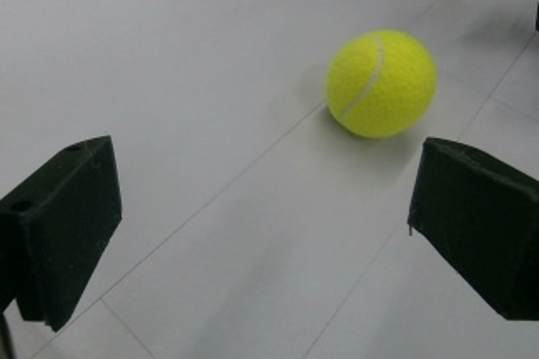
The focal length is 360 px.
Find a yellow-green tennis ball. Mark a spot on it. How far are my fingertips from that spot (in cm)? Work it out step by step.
Where the fingertips would meet: at (258, 172), depth ≈ 10.8 cm
Yellow-green tennis ball: at (381, 75), depth ≈ 20.4 cm
Ahead = object depth - fingertip depth = 20.4 - 10.8 = 9.6 cm
Right of the fingertips ≈ 7.4 cm
Down from the fingertips ≈ -5.9 cm
Distance = √(ahead² + right² + down²) = √(9.6² + 7.4² + (-5.9)²) = 13.5 cm
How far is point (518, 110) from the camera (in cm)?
28.4
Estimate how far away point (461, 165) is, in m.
0.081
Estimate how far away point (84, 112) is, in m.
0.241
